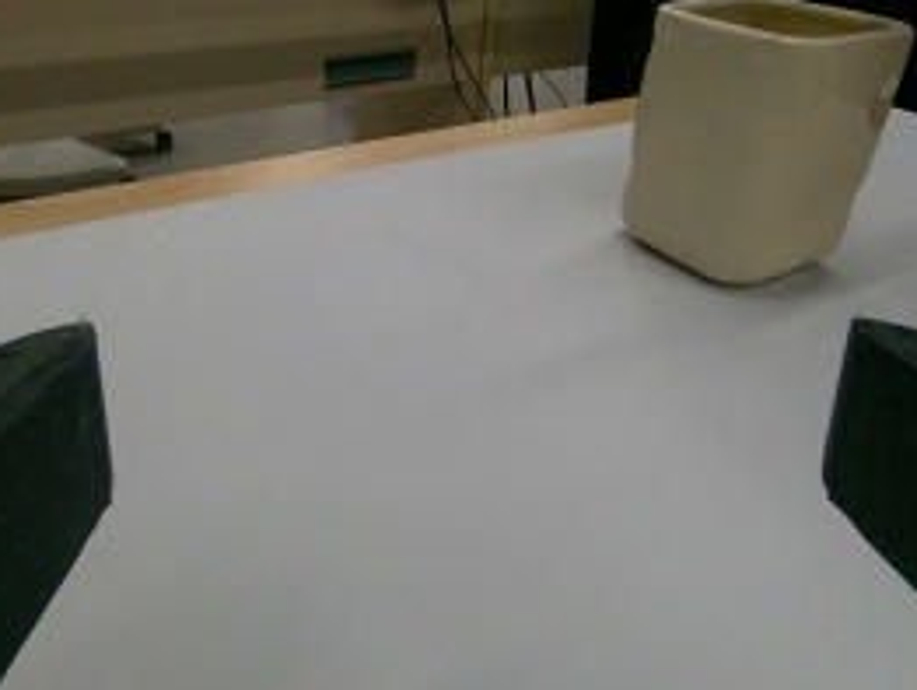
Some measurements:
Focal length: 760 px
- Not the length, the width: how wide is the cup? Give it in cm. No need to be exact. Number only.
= 10
